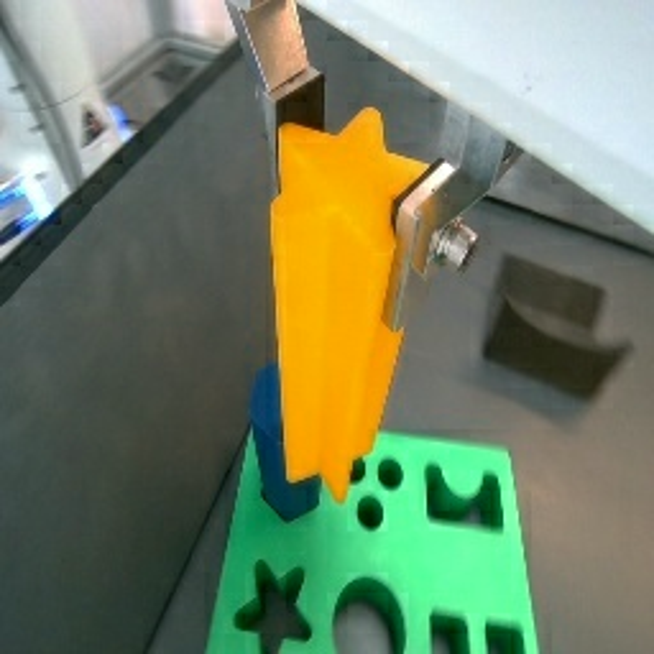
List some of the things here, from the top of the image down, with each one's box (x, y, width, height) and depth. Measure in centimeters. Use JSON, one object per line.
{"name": "dark gray block", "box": [483, 255, 148, 144], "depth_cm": 48.1}
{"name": "blue block", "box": [250, 363, 72, 158], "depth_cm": 29.5}
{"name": "green shape sorting board", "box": [207, 434, 329, 220], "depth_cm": 31.7}

